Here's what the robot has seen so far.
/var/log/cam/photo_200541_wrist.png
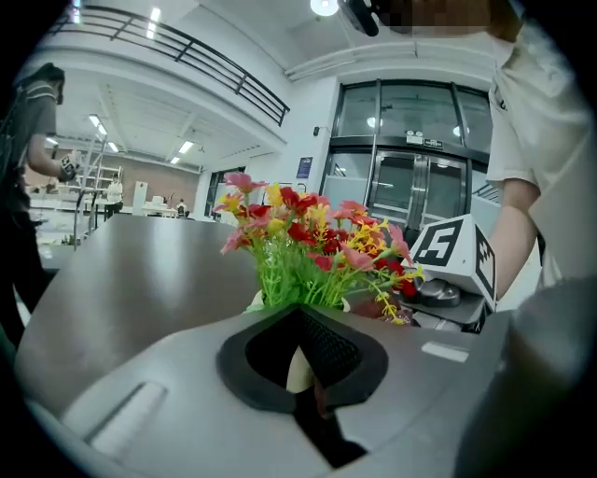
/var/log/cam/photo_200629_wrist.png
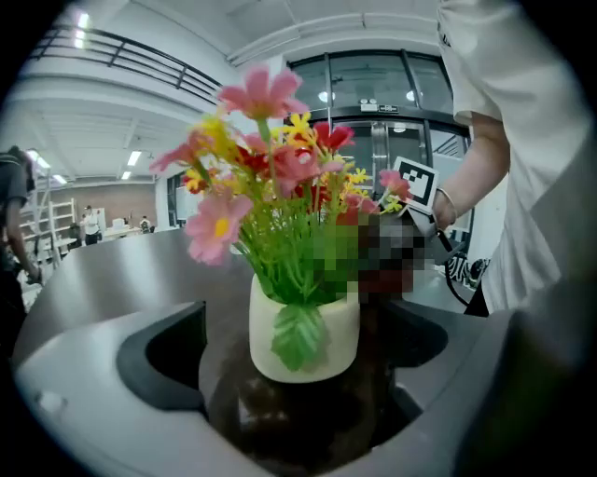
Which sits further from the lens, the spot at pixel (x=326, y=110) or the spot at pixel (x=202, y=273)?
The spot at pixel (x=326, y=110).

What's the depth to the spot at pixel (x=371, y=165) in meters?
2.08 meters.

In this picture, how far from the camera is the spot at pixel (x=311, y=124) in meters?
2.30 meters.

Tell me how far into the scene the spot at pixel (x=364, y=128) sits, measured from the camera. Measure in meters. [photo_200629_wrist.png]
2.00 meters.

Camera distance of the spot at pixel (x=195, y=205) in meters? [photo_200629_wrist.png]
2.79 meters.

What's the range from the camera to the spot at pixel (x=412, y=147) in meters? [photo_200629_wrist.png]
1.76 meters.

